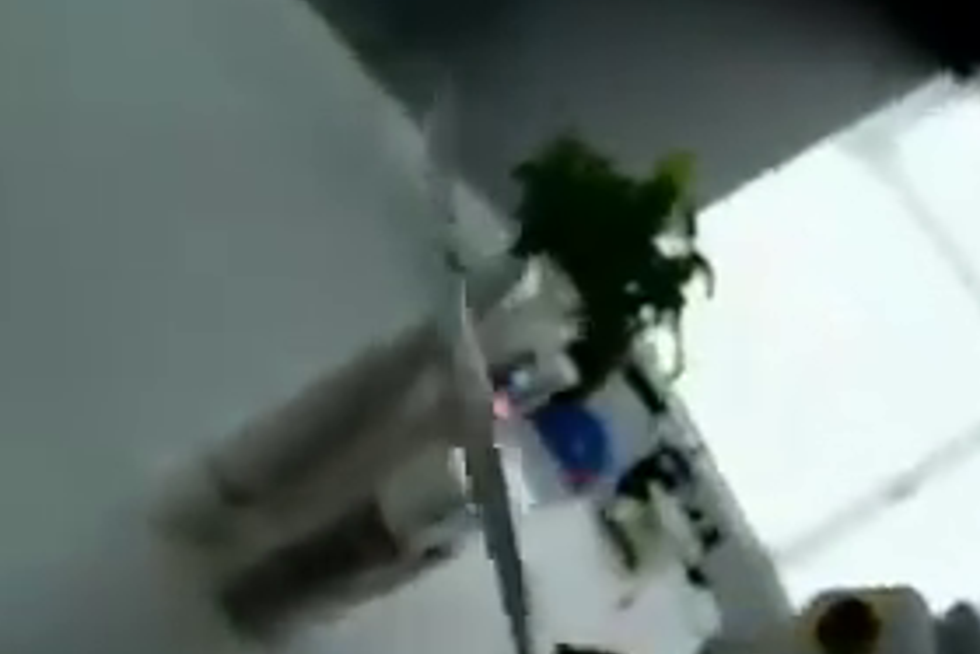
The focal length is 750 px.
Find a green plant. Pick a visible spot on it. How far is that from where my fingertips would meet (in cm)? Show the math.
Where the fingertips would meet: at (495, 642), depth ≈ 12.4 cm
Green plant: at (614, 229), depth ≈ 107.7 cm
Forward = object depth - fingertip depth = 107.7 - 12.4 = 95.3 cm
Right of the fingertips ≈ 15.5 cm
Down from the fingertips ≈ -23.7 cm
Straight-line distance = √(forward² + right² + down²) = √(95.3² + 15.5² + (-23.7)²) = 99.4 cm
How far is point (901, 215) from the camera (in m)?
2.28
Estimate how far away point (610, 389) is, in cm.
105.3
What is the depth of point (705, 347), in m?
2.40
